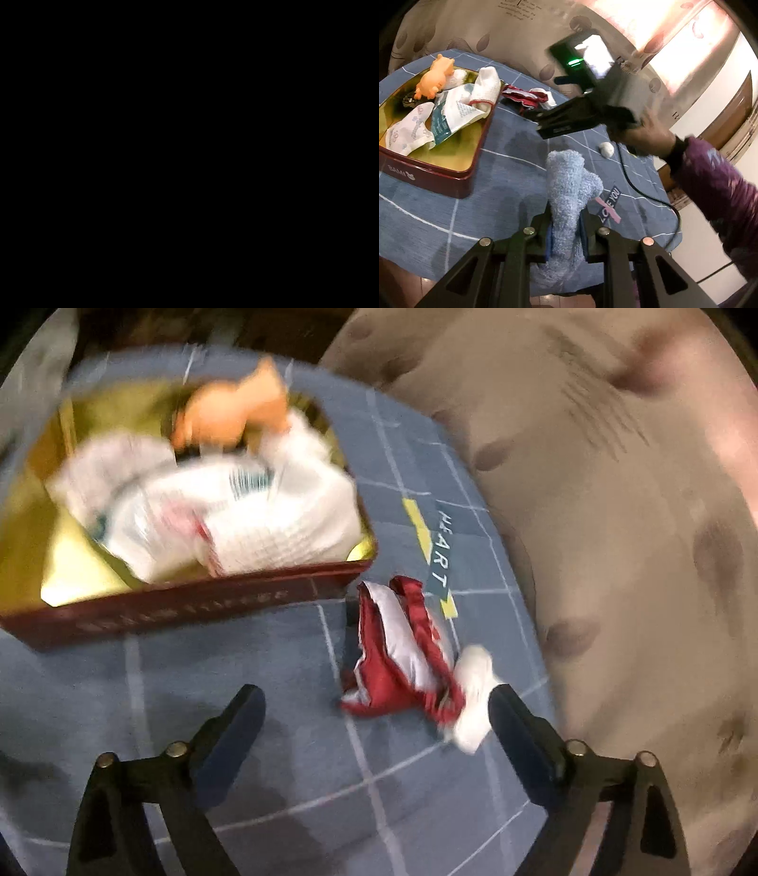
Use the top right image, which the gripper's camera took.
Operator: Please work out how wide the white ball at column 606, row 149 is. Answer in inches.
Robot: The estimated width of the white ball at column 606, row 149 is 1.7 inches.
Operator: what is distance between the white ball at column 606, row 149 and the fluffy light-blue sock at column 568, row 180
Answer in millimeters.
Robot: The fluffy light-blue sock at column 568, row 180 lies at a distance from the white ball at column 606, row 149 of about 316 millimeters.
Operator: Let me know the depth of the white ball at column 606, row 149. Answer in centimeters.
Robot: The range from the camera to the white ball at column 606, row 149 is 38.9 centimeters.
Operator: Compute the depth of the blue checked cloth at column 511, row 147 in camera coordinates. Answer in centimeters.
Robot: Along the camera's viewing axis, the blue checked cloth at column 511, row 147 is 22.4 centimeters out.
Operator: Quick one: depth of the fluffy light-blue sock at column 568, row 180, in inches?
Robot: The z-distance from the camera to the fluffy light-blue sock at column 568, row 180 is 3.8 inches.
